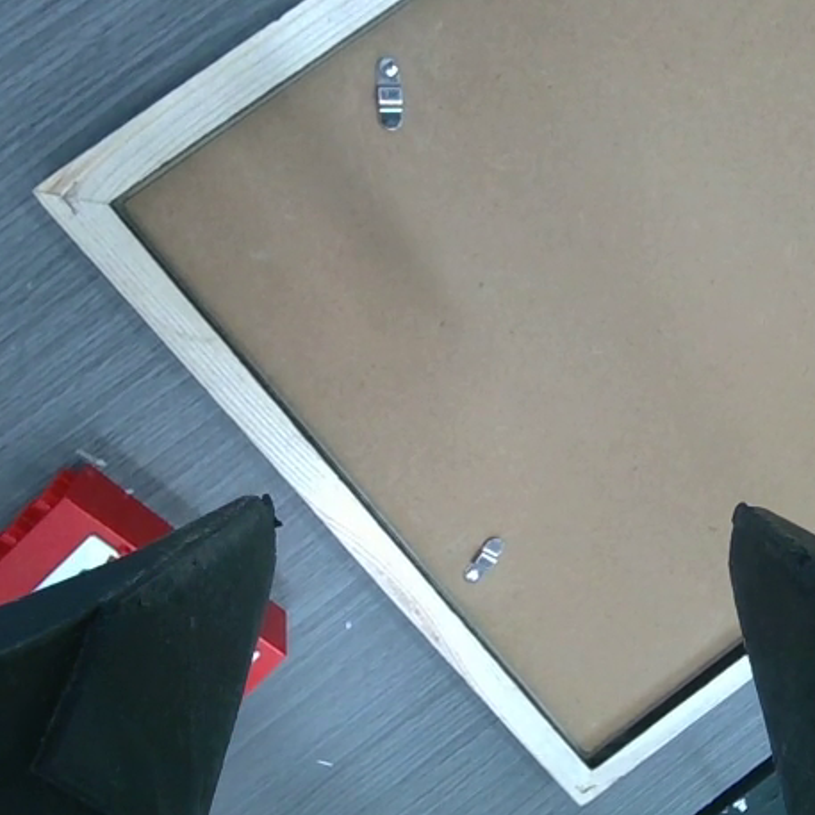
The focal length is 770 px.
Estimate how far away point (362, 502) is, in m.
0.303
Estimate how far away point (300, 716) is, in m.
0.332
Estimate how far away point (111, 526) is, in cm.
25.9
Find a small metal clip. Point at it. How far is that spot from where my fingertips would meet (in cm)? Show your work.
Where the fingertips would meet: at (500, 514), depth ≈ 14.9 cm
Small metal clip: at (389, 88), depth ≈ 26.4 cm
Forward = object depth − fingertip depth = 26.4 − 14.9 = 11.5 cm
Right of the fingertips ≈ -4.0 cm
Down from the fingertips ≈ -13.3 cm
Distance = √(forward² + right² + down²) = √(11.5² + (-4.0)² + (-13.3)²) = 18.0 cm
